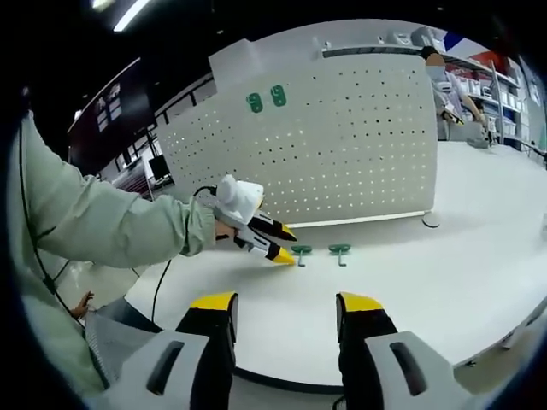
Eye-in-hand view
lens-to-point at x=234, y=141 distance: 379 mm
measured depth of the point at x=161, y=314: 288 mm
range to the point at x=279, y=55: 1986 mm
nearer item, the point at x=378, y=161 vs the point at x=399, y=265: the point at x=399, y=265
